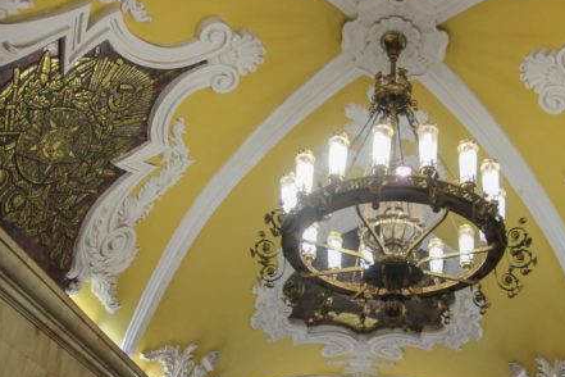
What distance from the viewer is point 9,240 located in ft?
16.2

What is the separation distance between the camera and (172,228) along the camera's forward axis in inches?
272

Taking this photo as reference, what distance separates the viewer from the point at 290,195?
13.1ft

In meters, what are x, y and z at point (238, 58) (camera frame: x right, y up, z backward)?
(-0.35, 1.14, -5.48)

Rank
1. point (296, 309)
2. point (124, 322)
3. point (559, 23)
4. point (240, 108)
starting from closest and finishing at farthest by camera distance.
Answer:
point (559, 23), point (240, 108), point (124, 322), point (296, 309)

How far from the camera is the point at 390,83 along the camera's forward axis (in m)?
4.00

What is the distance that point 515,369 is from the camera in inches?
355

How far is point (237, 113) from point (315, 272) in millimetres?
2677

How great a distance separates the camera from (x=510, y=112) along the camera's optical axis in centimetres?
568

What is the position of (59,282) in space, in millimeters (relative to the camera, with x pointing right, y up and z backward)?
(-2070, -918, -5824)

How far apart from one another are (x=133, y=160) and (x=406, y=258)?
3.13m

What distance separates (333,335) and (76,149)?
708 cm

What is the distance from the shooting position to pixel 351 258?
8.30m

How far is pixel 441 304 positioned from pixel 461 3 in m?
2.59

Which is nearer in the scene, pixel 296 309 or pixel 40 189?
pixel 40 189

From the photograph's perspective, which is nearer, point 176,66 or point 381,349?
point 176,66

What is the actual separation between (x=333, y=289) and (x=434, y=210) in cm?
98

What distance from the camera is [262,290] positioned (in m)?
9.00

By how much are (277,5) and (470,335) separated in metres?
6.61

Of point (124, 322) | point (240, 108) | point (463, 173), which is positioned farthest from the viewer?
point (124, 322)

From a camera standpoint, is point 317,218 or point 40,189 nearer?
point 317,218

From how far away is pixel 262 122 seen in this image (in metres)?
6.23

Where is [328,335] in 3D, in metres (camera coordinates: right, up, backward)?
(0.91, -2.83, -10.96)
